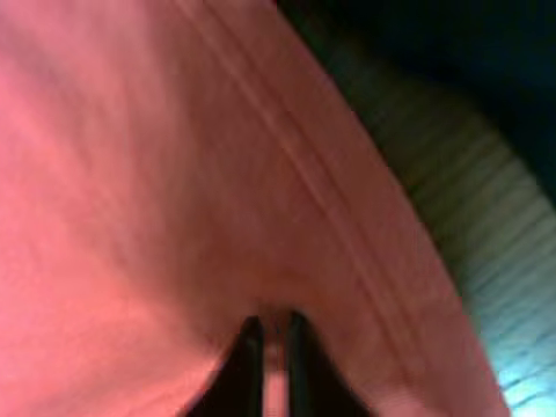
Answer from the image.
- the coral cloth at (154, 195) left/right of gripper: left
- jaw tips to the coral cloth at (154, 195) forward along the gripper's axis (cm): 2.3
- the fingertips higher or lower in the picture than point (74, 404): higher
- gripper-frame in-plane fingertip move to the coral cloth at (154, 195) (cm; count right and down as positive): (-3.3, -3.1)
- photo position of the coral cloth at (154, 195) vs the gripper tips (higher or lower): higher
